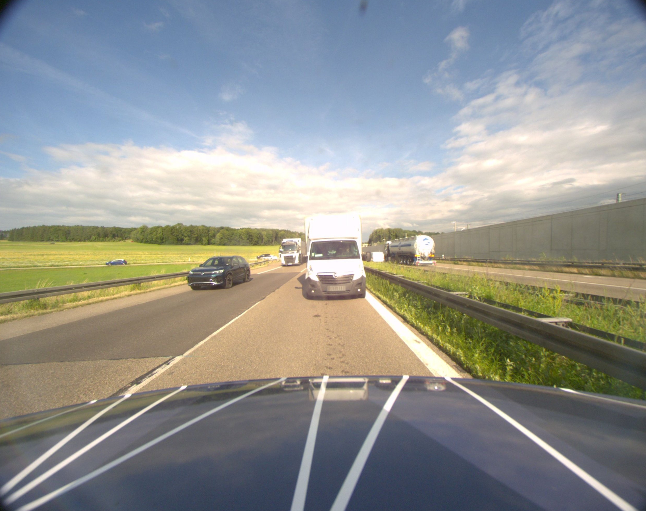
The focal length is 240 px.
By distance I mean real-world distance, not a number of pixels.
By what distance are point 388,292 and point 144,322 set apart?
7219 mm

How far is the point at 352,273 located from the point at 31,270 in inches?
2802

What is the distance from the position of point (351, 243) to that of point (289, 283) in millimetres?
6014

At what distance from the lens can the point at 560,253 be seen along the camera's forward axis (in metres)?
25.1

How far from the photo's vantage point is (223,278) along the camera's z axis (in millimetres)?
11328

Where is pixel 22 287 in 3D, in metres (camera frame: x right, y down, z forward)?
(-32.88, 3.51, 26.36)

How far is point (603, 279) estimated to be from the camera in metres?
14.3

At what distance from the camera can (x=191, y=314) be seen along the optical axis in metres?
7.03

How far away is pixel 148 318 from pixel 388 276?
28.7 ft

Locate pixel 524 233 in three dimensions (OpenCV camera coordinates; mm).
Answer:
(25596, -2823, 29721)

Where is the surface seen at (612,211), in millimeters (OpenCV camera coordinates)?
(25400, -3801, 20402)

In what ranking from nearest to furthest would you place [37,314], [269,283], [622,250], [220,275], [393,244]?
1. [37,314]
2. [220,275]
3. [269,283]
4. [622,250]
5. [393,244]

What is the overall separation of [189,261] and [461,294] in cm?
7935

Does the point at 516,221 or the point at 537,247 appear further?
the point at 516,221

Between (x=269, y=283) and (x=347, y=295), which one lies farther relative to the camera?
(x=269, y=283)

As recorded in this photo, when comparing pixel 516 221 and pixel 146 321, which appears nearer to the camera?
pixel 146 321

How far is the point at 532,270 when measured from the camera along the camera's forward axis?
70.0 ft

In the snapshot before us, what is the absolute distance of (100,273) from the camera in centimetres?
4311

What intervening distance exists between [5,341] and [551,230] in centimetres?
3887

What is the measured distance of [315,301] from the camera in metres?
8.24

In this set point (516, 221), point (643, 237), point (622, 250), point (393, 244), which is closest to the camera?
point (643, 237)

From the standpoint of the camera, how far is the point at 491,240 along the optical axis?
35787 millimetres

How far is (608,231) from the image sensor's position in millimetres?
20683
